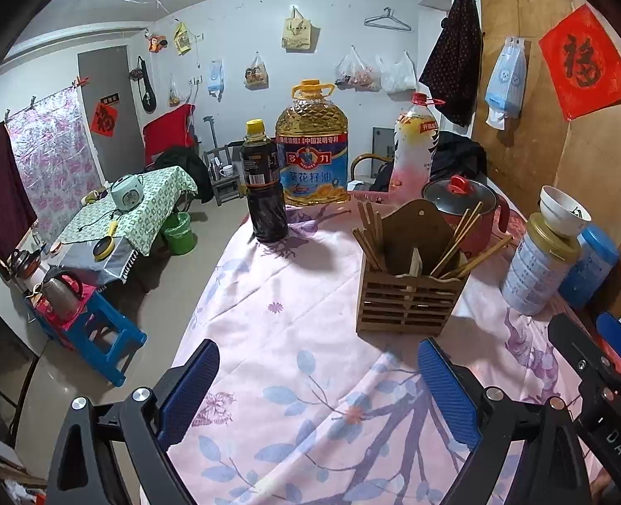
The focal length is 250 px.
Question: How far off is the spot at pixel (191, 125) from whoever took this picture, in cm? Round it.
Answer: Around 231cm.

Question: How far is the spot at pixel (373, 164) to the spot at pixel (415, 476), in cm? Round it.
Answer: Around 262cm.

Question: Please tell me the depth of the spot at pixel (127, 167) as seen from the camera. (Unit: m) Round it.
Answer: Around 2.15m.

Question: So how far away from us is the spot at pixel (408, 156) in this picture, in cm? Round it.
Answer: Around 52cm.

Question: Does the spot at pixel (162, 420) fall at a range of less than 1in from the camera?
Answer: No.

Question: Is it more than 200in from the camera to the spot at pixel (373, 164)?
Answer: No.

